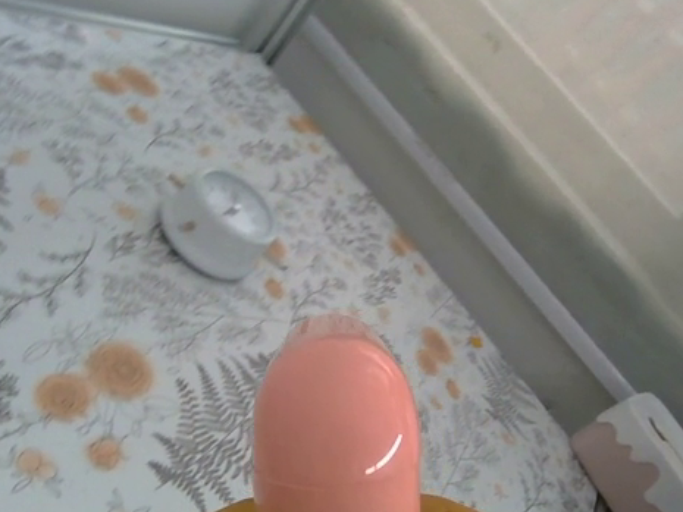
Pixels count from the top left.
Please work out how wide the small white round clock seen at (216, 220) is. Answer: Approximately 0.085 m.
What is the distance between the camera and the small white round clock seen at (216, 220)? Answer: The small white round clock seen at (216, 220) sits about 0.423 m away.
